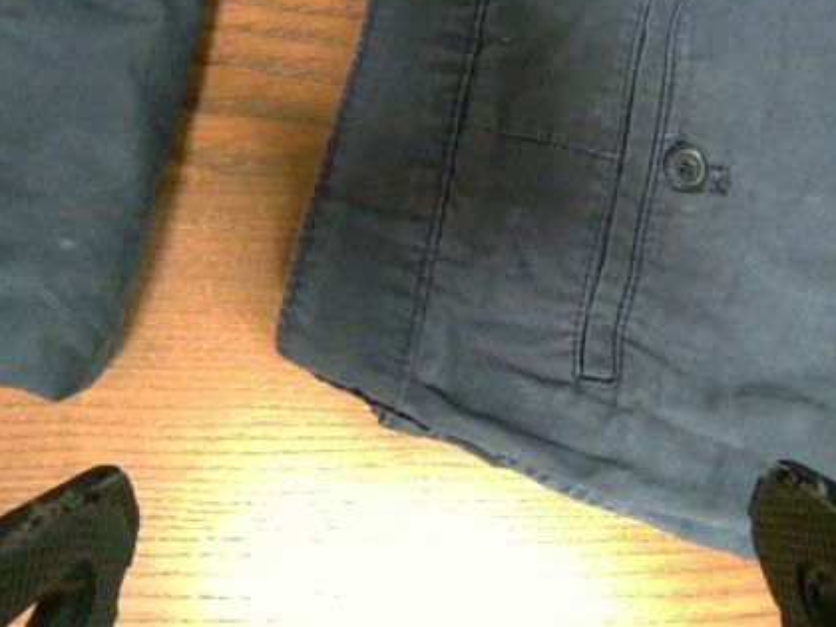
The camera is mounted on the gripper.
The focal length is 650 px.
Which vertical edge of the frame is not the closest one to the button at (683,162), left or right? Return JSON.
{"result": "left"}
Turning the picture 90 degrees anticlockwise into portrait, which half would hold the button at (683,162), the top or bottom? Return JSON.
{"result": "top"}
